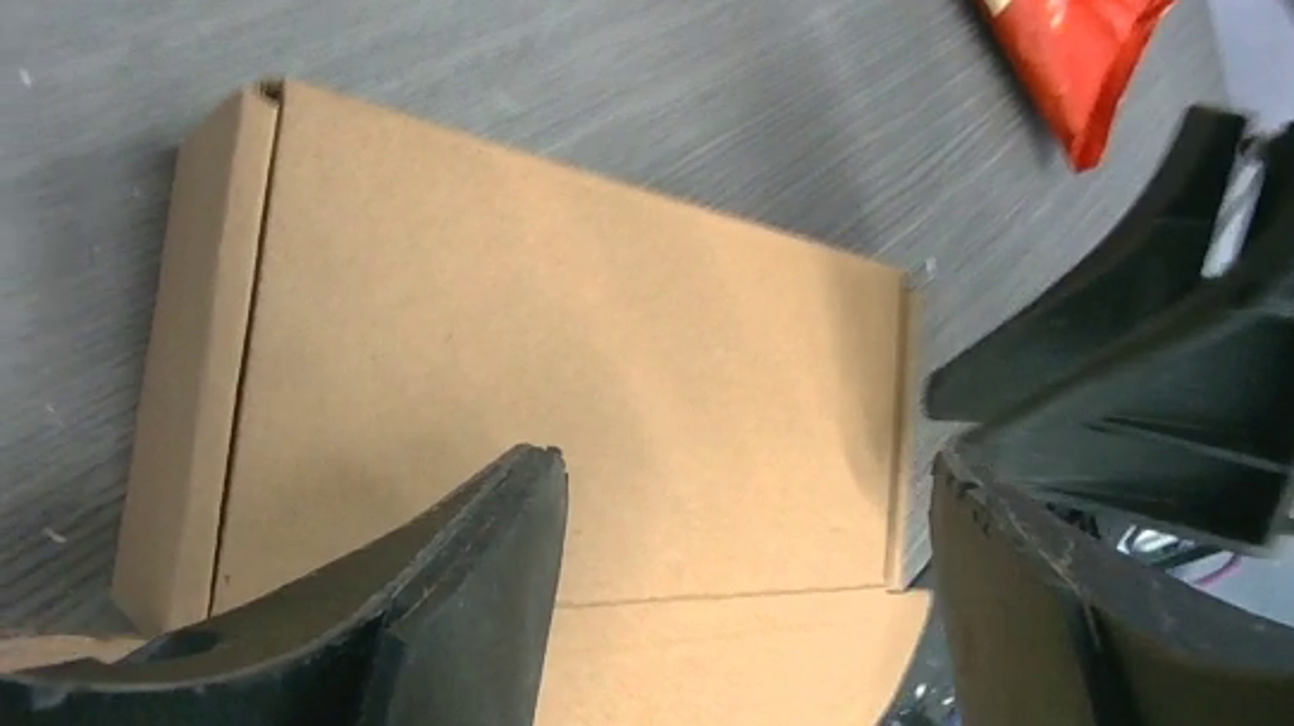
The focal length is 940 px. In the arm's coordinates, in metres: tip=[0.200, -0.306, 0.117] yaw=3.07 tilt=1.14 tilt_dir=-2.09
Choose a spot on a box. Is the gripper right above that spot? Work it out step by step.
Box: pixel (399, 299)
Going straight down, the gripper lands at: (439, 455)
Gap right in the picture: about -0.033 m
Gap up in the picture: about 0.030 m
Picture right, in the arm's axes = (cos(yaw), sin(yaw)) = (cos(3.07), sin(3.07)) = (-0.997, 0.072)
Picture up, in the arm's axes = (-sin(yaw), cos(yaw)) = (-0.072, -0.997)
Move = gap right * picture right + gap up * picture up = -0.033 * (-0.997, 0.072) + 0.030 * (-0.072, -0.997) = (0.031, -0.032) m
Goal = tip + move = (0.200, -0.306) + (0.031, -0.032) = (0.231, -0.338) m
Length of the move = sqrt(0.031^2 + (-0.032)^2) = 0.045 m
Lined up (within 0.02 m)? 0.045 >= 0.02, so no
